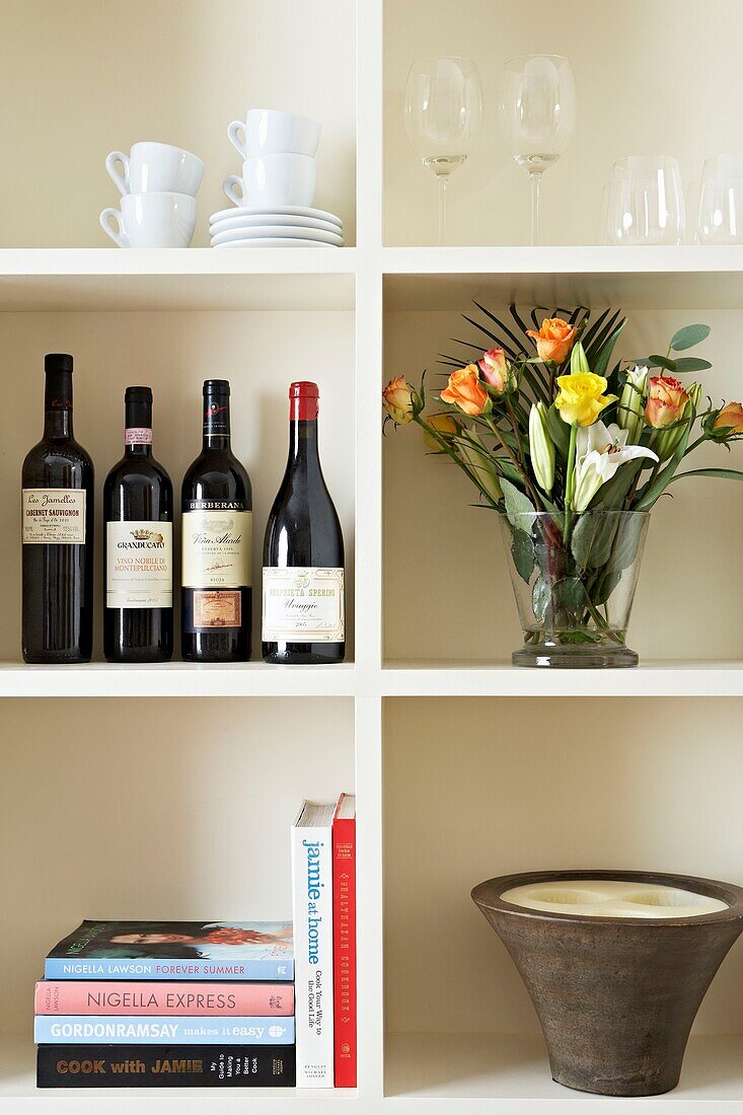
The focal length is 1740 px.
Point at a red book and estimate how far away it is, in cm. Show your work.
Location: (344, 939)
Edges: (344, 794), (344, 1086)
Span in the image = 1086 - 794 = 292 px
Real span ≈ 29.5 cm
Distance from the camera = focal length * real span / span in the image = 1740 * 29.5 / 292 = 175.8 cm
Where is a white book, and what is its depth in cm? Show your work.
Location: (313, 943)
Edges: (311, 802), (313, 1088)
Span in the image = sqrt((313 - 311)^2 + (1088 - 802)^2) = 286 px
Real span ≈ 28.8 cm
Distance from the camera = focal length * real span / span in the image = 1740 * 28.8 / 286 = 175.2 cm
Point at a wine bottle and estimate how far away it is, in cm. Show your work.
Location: (57, 531)
Edges: (55, 662), (57, 353)
Span in the image = sqrt((57 - 55)^2 + (662 - 353)^2) = 309 px
Real span ≈ 33.0 cm
Distance from the camera = focal length * real span / span in the image = 1740 * 33.0 / 309 = 185.8 cm
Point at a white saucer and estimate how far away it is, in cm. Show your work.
Location: (273, 211)
Edges: (212, 213), (340, 218)
Span in the image = sqrt((340 - 212)^2 + (218 - 213)^2) = 128 px
Real span ≈ 13.1 cm
Distance from the camera = focal length * real span / span in the image = 1740 * 13.1 / 128 = 178.1 cm
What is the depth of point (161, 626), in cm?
186.0
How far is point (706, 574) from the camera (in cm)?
195.1
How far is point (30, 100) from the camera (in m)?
1.983
